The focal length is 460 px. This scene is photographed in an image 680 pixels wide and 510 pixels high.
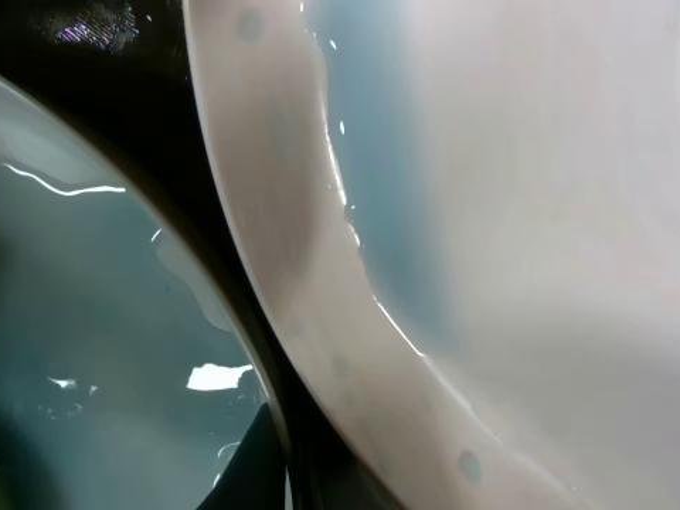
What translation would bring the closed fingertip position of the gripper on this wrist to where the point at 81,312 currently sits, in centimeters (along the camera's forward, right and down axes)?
(1.0, -5.2, -2.1)

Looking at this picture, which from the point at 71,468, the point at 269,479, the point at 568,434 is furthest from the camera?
the point at 71,468

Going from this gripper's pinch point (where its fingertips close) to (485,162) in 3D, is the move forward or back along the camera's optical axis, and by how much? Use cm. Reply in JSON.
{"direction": "back", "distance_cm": 1.9}

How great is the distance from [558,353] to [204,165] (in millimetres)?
73

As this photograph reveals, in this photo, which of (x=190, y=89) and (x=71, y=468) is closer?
(x=190, y=89)

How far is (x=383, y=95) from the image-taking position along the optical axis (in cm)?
7.6

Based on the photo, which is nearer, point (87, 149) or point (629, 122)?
point (629, 122)

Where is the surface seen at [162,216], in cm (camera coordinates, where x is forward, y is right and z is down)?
(9.2, -3.7, -0.8)

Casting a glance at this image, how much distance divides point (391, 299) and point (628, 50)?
0.169ft

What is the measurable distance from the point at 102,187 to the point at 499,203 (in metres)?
0.077

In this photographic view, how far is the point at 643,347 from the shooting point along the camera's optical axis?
80mm

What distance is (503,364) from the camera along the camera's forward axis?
0.284 ft

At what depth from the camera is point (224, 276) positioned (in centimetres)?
9.3

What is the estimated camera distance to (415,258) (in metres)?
0.084

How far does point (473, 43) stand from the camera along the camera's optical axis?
0.230 ft

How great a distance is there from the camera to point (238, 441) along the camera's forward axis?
10.4 cm

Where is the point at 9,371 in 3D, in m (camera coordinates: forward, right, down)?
(0.116, -0.090, 0.032)

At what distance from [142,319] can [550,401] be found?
84 mm

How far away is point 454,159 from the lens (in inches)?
3.01

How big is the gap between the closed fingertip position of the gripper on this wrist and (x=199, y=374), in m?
0.024

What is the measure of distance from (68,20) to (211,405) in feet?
0.282

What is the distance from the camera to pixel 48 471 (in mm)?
121

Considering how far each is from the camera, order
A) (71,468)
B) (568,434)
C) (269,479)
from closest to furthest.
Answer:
(269,479), (568,434), (71,468)

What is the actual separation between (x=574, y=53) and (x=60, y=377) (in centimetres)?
13.0

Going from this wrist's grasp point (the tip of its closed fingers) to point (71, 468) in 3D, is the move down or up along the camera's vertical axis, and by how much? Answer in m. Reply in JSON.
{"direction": "down", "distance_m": 0.024}

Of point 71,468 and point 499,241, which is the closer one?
point 499,241

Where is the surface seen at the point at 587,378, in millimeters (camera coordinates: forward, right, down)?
(84, 42, 21)
